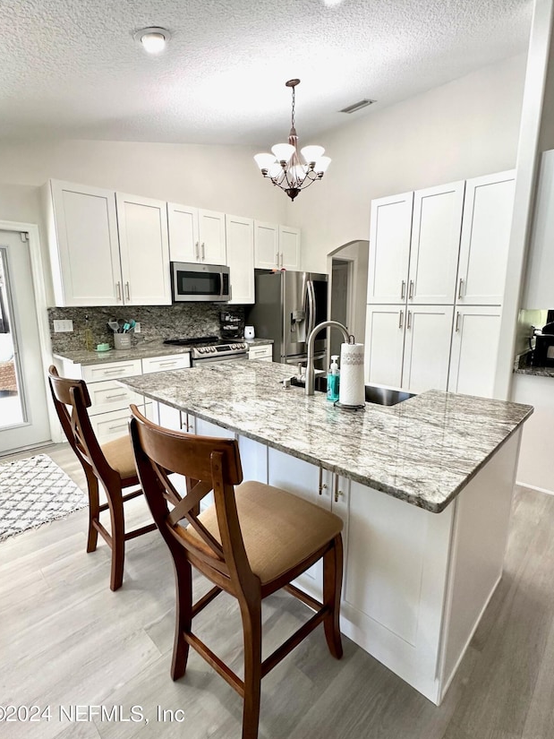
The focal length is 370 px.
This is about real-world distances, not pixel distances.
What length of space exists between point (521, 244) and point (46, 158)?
3.90 meters

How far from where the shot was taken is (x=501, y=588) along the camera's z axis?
1.83 meters

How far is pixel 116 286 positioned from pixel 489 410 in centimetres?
318

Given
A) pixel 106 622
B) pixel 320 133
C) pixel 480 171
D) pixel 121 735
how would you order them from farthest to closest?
pixel 320 133, pixel 480 171, pixel 106 622, pixel 121 735

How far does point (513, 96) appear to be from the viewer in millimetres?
3174

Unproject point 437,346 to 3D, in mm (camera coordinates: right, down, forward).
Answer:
(1424, -208, 3323)

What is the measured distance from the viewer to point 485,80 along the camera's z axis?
3292 mm

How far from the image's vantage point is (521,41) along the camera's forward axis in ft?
9.32

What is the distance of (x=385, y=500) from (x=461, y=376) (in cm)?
230

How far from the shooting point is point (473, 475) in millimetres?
1062

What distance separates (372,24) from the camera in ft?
7.78

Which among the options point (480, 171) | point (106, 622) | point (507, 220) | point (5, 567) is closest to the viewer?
point (106, 622)

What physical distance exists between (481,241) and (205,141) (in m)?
3.07

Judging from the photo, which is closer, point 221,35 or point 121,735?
point 121,735

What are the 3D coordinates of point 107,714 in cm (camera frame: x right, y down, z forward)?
(-58, 118, 128)

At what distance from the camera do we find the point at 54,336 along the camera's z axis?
11.4 feet

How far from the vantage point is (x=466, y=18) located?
2450 mm

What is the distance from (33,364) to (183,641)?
302 centimetres

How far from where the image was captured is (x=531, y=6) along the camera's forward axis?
2.40 m

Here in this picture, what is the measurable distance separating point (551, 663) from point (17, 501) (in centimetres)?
311

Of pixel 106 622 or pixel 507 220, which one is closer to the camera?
pixel 106 622

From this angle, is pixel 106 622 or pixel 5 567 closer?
pixel 106 622

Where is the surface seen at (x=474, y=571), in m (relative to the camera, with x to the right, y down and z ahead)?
(0.77, 0.78, 1.46)
